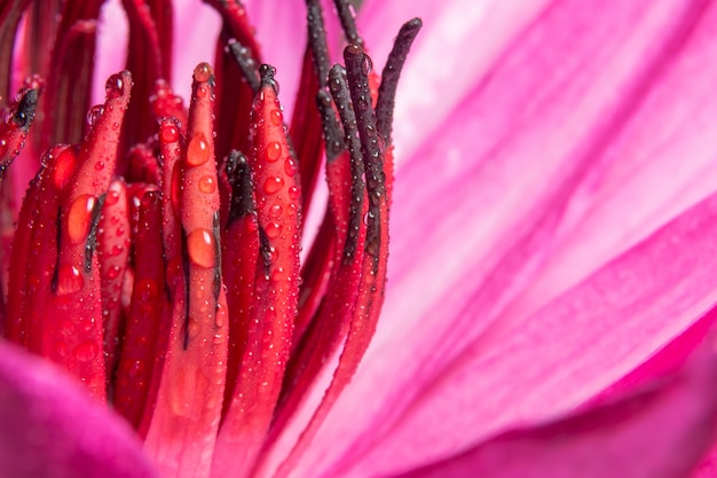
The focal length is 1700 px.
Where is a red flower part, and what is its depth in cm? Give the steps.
Pixel: (72, 249)
Opposite edges: (56, 361), (111, 77)
Size in pixels = sqrt((111 - 56)^2 + (361 - 77)^2) = 289 px
Physical size: about 1.5 cm
Depth = focal length * physical size / size in pixels = 1700 * 1.5 / 289 = 8.8 cm
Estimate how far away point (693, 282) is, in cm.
9.3
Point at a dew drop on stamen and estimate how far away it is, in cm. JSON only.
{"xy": [80, 218], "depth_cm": 8.7}
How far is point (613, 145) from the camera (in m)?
0.112
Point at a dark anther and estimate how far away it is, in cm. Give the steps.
Pixel: (367, 143)
Opposite edges: (355, 45), (376, 267)
Size in pixels = sqrt((376 - 355)^2 + (267 - 45)^2) = 223 px
Physical size: about 1.2 cm
Depth = focal length * physical size / size in pixels = 1700 * 1.2 / 223 = 9.1 cm
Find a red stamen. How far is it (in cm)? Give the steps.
Pixel: (113, 267)
Opposite edges: (109, 377), (116, 180)
Size in pixels = sqrt((116 - 109)^2 + (377 - 180)^2) = 197 px
Physical size: about 1.1 cm
Depth = focal length * physical size / size in pixels = 1700 * 1.1 / 197 = 9.5 cm
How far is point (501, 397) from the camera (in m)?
0.099
